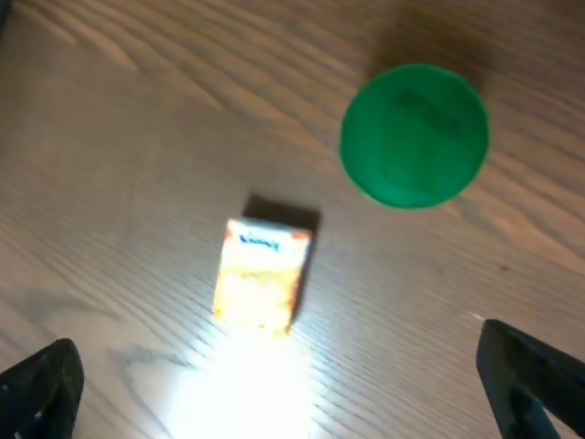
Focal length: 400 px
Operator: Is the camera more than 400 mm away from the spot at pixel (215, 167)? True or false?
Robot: false
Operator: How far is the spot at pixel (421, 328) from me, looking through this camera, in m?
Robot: Roughly 0.272 m from the viewpoint.
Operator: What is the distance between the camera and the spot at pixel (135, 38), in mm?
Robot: About 285 mm.
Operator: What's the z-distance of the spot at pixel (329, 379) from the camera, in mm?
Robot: That's 285 mm.
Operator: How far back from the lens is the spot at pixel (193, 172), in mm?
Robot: The camera is 287 mm from the spot at pixel (193, 172).
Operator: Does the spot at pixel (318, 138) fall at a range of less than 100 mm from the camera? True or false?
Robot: false
